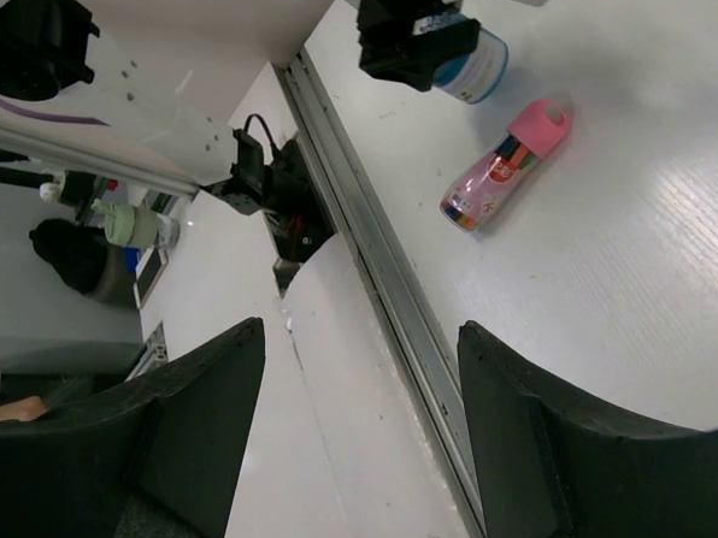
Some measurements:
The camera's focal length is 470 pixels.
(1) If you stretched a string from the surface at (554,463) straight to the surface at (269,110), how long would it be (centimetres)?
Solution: The 3D distance between the surface at (554,463) and the surface at (269,110) comes to 79.9 centimeters.
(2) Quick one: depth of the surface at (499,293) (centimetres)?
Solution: The z-distance from the camera to the surface at (499,293) is 43.6 centimeters.
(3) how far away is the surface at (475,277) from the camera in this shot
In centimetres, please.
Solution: The distance from the camera to the surface at (475,277) is 45.8 centimeters.
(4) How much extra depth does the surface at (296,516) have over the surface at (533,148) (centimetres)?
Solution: The front-to-back separation from the surface at (533,148) back to the surface at (296,516) is 18.6 centimeters.
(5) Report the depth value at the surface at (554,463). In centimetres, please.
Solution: The range from the camera to the surface at (554,463) is 6.6 centimeters.
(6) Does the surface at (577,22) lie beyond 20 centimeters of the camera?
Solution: Yes.
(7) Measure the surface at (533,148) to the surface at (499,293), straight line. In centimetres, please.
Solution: Measured in 3D, the distance from the surface at (533,148) to the surface at (499,293) is 13.2 centimeters.
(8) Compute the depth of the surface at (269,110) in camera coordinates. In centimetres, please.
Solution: Relative to the camera, the surface at (269,110) sits at a depth of 78.9 centimeters.
